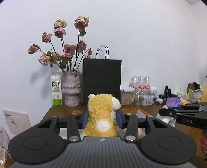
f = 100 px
the brown desk at (62, 111) distance from the spot at pixel (77, 136) ... 56.4 cm.
camera distance difference the brown desk at (62, 111) vs the spot at pixel (61, 36) ... 12.9 cm.
closest between the spot at pixel (31, 106) and the spot at pixel (101, 96) ... The spot at pixel (101, 96).
the spot at pixel (50, 88) depth estimate ... 69.8 cm.
the spot at pixel (71, 84) or the spot at pixel (28, 105) nearer camera ... The spot at pixel (71, 84).
the spot at pixel (77, 136) depth from viewpoint ... 6.1 cm.
